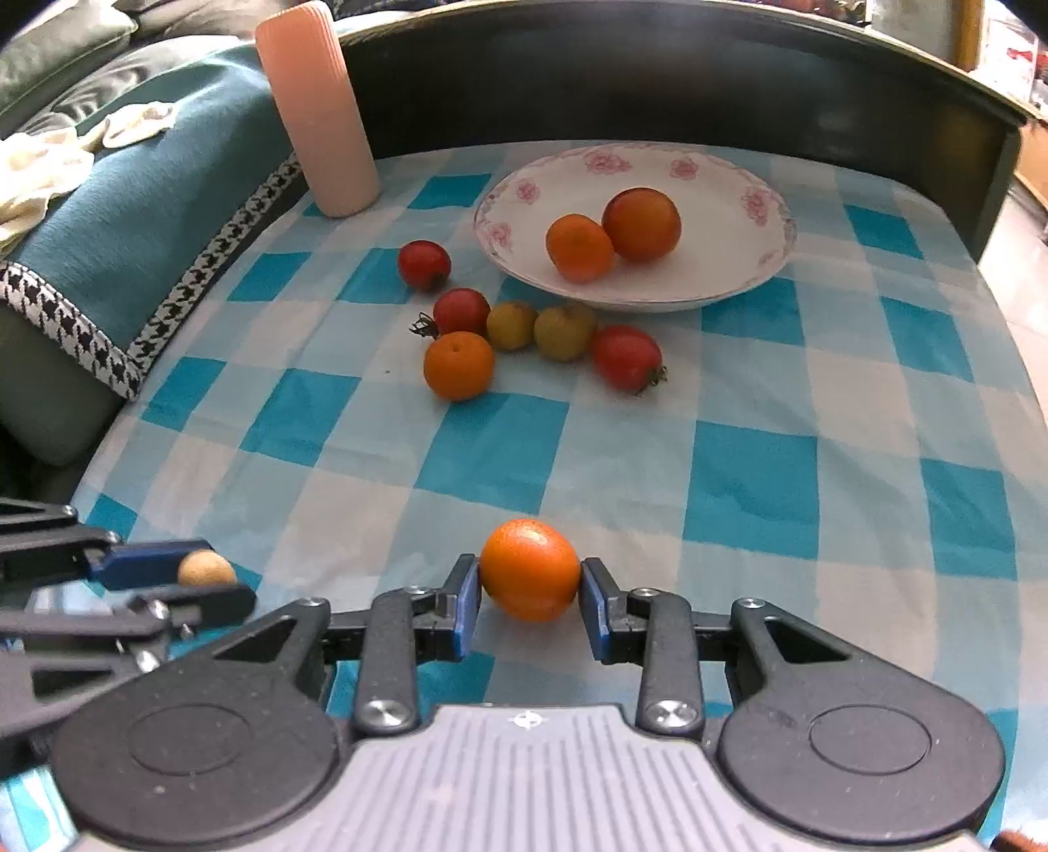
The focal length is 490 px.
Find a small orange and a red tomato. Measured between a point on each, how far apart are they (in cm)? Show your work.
Small orange: at (460, 359), depth ≈ 21.1 cm
Red tomato: at (627, 356), depth ≈ 20.2 cm
Gap in the image plane ≈ 7.2 cm
Depth gap = 21.1 − 20.2 = 0.9 cm
Straight-line distance = √(gap in the image plane² + depth gap²) = √(7.2² + 0.9²) = 7.3 cm
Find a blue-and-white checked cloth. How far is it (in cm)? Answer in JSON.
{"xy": [838, 453], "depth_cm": 18.1}
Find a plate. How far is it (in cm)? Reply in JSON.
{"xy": [737, 226], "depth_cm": 25.5}
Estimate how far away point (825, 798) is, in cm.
3.6
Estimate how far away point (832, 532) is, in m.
0.164
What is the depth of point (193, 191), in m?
0.272
